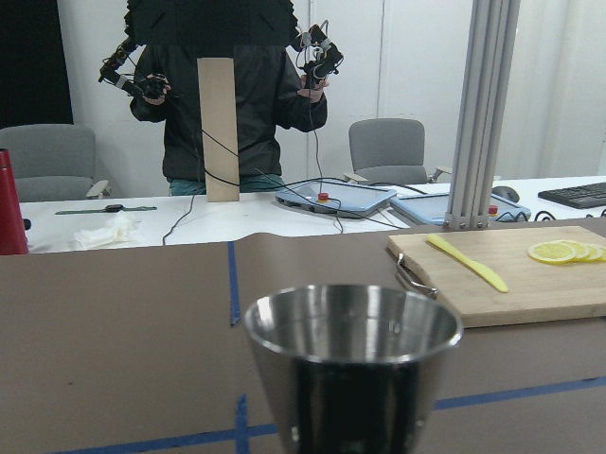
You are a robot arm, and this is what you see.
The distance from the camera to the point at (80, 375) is 15.4 in.
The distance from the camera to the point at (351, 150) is 89.3 in.
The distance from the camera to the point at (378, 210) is 47.1 in.
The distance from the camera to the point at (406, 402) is 7.6 in.
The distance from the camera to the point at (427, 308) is 9.9 in.
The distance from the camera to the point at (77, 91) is 87.4 in.
